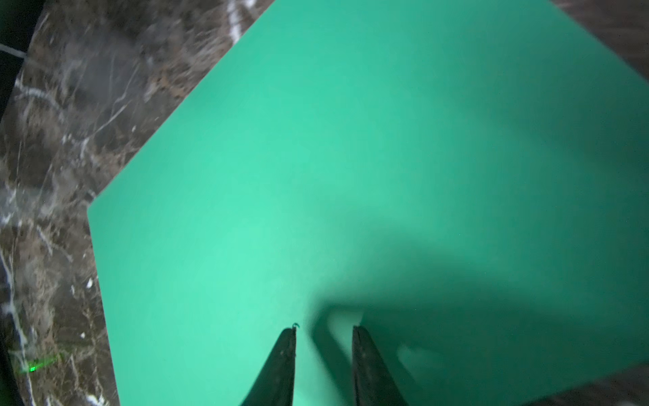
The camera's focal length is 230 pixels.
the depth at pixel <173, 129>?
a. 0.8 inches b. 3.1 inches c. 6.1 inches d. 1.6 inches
c.
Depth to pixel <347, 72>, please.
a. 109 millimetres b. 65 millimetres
a.
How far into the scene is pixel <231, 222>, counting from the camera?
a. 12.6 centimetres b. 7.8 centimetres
a.
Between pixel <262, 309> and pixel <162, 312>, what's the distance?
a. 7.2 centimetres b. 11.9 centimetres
a.
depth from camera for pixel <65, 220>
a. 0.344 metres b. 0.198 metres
b.
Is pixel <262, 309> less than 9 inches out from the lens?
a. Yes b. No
a.
